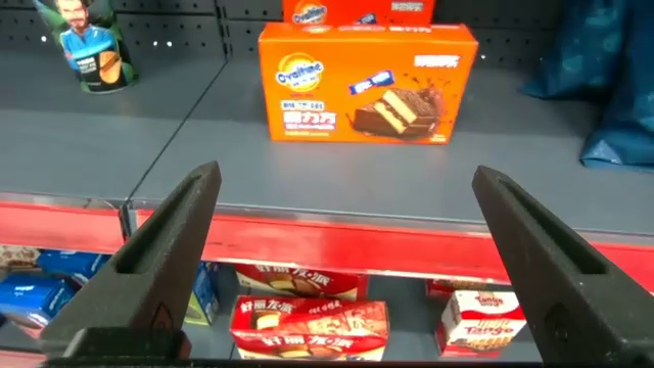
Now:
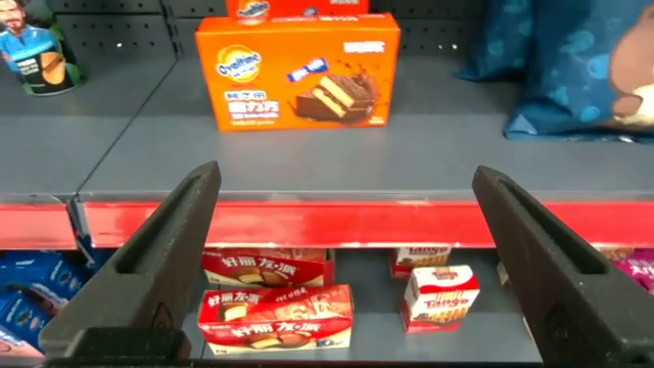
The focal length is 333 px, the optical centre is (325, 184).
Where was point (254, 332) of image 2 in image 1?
[285, 343]
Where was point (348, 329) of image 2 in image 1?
[381, 348]
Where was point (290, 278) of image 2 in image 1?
[323, 288]
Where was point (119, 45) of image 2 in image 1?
[169, 44]
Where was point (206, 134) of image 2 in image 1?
[258, 143]
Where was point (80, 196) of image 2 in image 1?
[132, 203]
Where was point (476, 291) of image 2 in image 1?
[523, 322]
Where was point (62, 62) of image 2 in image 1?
[118, 62]
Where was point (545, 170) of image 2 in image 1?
[634, 207]
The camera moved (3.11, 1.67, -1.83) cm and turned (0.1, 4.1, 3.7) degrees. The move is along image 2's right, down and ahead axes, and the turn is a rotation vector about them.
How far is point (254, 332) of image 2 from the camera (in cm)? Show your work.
Match in image 1: (285, 343)
Lens distortion: small
Without the rotation = (285, 343) rotated by (-0.1, -4.1, -3.7) degrees = (271, 348)
Shift in x = 271 - 254 = 17 px
Pixels from centre = 271 - 325 = -54 px
Depth = (focal length * move right - pixels from centre * move ahead) / shift = (333 * 3.11 - (-54) * (-1.83)) / 17 = (1035.63 - 98.82) / 17 = 936.81 / 17 = 55.1 cm
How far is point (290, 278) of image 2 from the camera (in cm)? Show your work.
Match in image 1: (323, 288)
Lens distortion: small
Without the rotation = (323, 288) rotated by (-0.1, -4.1, -3.7) degrees = (306, 290)
Shift in x = 306 - 290 = 16 px
Pixels from centre = 306 - 325 = -19 px
Depth = (focal length * move right - pixels from centre * move ahead) / shift = (333 * 3.11 - (-19) * (-1.83)) / 16 = (1035.63 - 34.77) / 16 = 1000.86 / 16 = 62.6 cm
